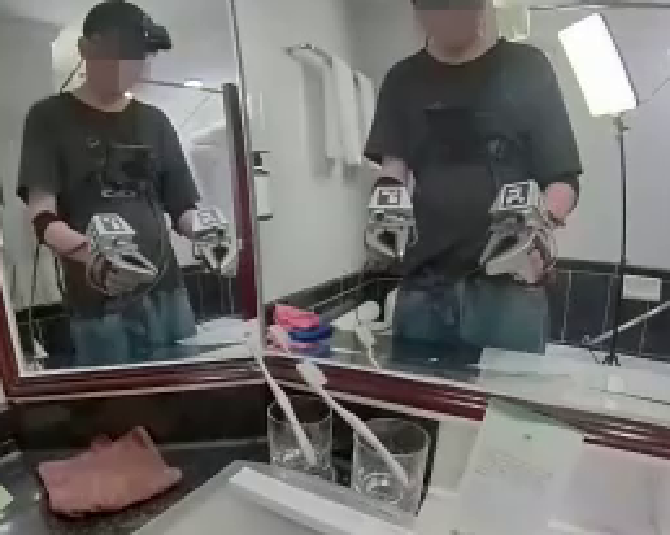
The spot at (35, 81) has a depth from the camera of 41.7cm.
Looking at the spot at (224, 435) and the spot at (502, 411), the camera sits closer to the spot at (502, 411).
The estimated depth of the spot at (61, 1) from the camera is 42.2cm.
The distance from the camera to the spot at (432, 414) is 42.3cm.
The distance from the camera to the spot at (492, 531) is 32.5cm.
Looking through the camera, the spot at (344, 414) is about 39.8cm away.
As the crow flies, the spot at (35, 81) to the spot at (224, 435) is 57.0cm.
